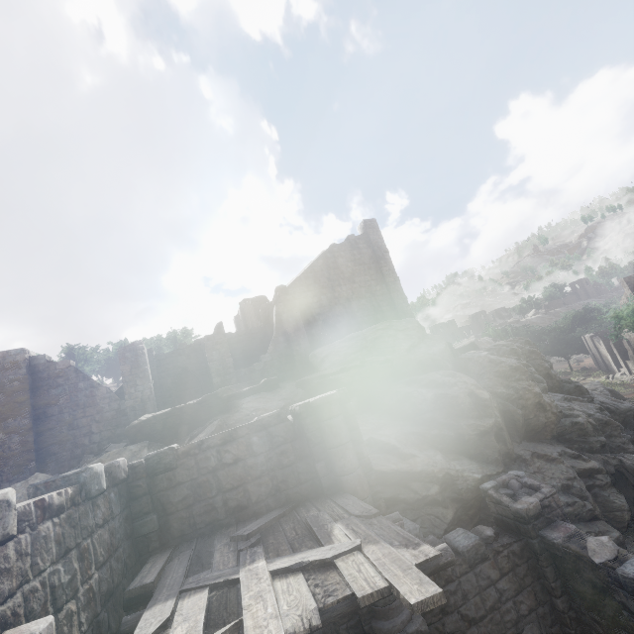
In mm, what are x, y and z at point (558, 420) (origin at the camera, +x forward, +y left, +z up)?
(16688, -12698, -5450)

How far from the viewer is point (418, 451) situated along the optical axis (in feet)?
40.1

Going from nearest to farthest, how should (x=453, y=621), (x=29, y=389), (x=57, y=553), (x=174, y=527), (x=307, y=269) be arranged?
1. (x=57, y=553)
2. (x=174, y=527)
3. (x=453, y=621)
4. (x=29, y=389)
5. (x=307, y=269)

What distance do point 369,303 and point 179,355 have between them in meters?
15.0

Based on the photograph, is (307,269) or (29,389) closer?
(29,389)

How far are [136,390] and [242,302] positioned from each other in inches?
764

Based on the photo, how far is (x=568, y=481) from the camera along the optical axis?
12.9 m

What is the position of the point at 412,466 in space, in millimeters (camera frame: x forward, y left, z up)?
(11008, -3320, -5177)

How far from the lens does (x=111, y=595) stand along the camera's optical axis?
467cm

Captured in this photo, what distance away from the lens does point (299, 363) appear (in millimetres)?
21188

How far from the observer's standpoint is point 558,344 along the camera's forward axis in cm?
6612

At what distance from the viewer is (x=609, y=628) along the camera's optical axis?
6914 mm

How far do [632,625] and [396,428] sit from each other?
25.0 feet

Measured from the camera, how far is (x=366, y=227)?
2712 cm

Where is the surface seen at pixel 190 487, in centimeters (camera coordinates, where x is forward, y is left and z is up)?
(672, 268, -362)

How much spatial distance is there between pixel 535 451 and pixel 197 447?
1482 centimetres

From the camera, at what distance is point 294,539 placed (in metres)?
5.24

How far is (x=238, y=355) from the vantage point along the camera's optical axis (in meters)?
25.3

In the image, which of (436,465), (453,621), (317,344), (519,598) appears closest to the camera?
(453,621)

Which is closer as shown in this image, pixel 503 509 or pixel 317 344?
pixel 503 509

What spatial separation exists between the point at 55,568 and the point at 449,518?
412 inches

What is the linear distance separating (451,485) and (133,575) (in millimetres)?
9894

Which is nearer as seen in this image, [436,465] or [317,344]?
[436,465]
